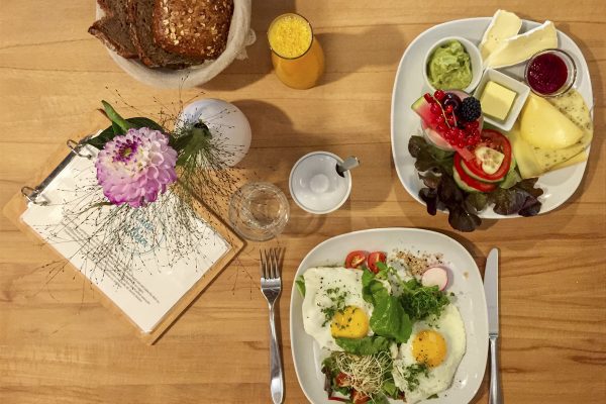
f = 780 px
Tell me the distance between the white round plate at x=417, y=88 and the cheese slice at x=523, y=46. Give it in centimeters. 13.3 cm
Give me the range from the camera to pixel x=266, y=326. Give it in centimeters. 99.1 cm
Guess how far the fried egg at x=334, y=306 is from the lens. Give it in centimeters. 97.3 cm
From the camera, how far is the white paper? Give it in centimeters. 98.7 cm
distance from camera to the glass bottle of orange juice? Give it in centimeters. 90.2 cm
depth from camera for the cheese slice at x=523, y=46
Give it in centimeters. 93.0 cm
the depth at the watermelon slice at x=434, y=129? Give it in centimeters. 91.0 cm
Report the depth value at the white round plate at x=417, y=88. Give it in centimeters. 96.5 cm
